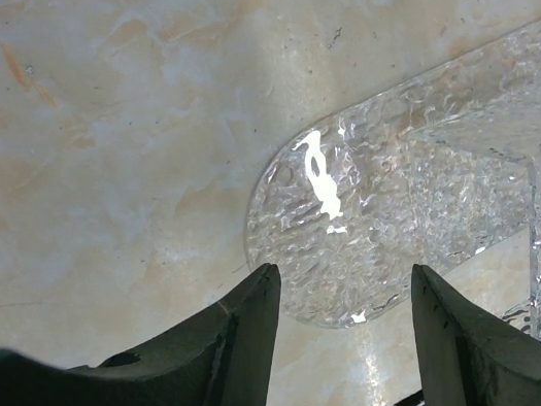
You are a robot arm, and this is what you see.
Looking through the camera, the point at [538, 318] is about 7 in away.
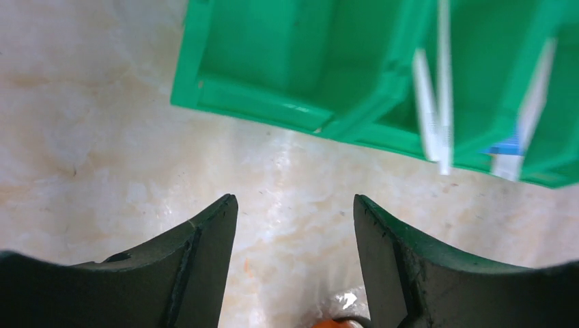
Looking through the camera, the point at [297, 152] is about 10 in away.
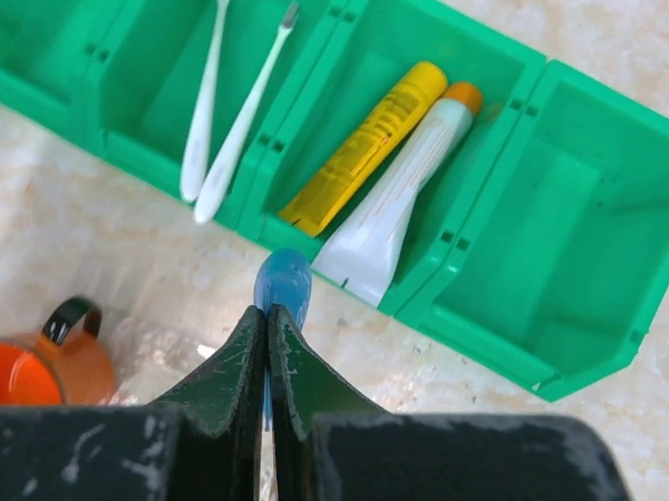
Looking through the camera, the point at [640, 379] is about 15 in away.
